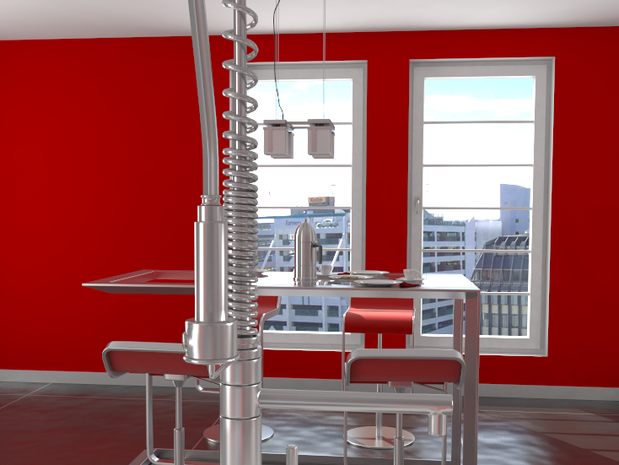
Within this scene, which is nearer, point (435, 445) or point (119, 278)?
point (119, 278)

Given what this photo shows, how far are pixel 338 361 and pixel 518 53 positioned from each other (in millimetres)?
2529

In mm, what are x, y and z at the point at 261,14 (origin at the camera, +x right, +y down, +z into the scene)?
(-311, -1419, 4939)

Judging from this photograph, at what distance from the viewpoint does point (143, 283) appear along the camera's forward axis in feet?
10.6

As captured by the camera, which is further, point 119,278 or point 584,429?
point 584,429

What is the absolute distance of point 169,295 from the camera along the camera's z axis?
18.4 ft

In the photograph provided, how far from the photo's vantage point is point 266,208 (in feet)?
18.4

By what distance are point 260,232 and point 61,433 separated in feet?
6.69

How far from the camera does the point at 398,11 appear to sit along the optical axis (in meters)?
4.84

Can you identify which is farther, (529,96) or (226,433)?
(529,96)

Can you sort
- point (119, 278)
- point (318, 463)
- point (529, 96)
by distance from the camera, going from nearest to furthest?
1. point (119, 278)
2. point (318, 463)
3. point (529, 96)

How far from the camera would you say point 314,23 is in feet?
16.9

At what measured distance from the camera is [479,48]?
5.30 meters

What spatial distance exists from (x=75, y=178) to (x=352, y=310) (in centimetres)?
253

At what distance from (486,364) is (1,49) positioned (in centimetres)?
430

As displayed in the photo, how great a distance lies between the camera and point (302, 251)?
136 inches

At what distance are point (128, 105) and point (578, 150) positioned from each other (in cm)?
326

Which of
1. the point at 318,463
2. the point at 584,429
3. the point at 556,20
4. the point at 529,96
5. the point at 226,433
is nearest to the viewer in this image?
the point at 226,433

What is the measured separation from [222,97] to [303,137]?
66 cm

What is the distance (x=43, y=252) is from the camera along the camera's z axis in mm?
5694

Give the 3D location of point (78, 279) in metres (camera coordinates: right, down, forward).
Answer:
(-1.76, 0.36, 5.67)

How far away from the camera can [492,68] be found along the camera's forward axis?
5.40 meters

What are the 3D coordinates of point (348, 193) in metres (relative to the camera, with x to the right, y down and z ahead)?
(0.29, -0.29, 5.55)
